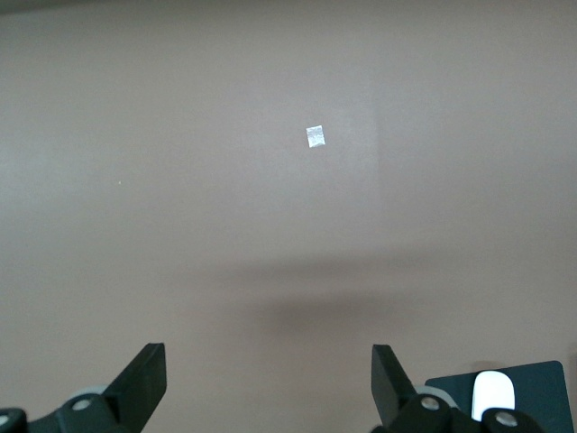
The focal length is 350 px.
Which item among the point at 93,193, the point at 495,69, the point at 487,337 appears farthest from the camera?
the point at 93,193

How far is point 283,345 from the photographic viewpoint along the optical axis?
57.0cm

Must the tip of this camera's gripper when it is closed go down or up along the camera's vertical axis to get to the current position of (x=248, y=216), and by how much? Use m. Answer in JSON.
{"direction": "up", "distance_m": 0.068}

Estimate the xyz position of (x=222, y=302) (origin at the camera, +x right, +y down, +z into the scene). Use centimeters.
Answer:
(-11.3, 13.5, 57.2)

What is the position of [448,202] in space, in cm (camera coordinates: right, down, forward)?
(23.6, -2.7, 52.3)

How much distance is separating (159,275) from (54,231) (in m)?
0.198

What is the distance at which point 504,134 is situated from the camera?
50.5 cm

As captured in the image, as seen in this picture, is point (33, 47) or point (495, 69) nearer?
point (495, 69)

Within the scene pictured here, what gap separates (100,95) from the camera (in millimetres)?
557

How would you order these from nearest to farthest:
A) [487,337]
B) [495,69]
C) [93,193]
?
[495,69]
[487,337]
[93,193]

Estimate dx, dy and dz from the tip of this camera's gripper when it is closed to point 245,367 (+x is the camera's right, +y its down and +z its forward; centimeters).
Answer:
(-6.6, 18.3, 41.6)

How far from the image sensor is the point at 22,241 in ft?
1.959

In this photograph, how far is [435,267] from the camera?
1.752ft

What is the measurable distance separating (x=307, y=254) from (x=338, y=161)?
0.496 feet

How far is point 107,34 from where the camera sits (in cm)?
54.6

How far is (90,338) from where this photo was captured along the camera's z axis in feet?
1.977

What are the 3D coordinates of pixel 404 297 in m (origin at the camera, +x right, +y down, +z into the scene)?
(0.176, 0.120, 0.543)

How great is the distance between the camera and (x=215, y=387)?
58.9cm

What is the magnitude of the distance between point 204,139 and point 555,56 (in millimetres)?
523

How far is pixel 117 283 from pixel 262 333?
0.259m

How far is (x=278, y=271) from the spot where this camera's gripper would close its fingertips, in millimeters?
394

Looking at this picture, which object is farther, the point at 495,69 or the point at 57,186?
the point at 57,186

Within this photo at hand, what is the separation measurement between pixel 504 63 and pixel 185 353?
66.7 cm

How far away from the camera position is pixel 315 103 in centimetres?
52.6

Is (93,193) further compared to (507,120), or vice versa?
(93,193)

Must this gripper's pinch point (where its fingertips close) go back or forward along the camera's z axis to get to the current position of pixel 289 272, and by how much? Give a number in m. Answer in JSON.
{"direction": "forward", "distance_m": 0.392}

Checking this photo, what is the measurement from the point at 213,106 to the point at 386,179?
28.9 cm
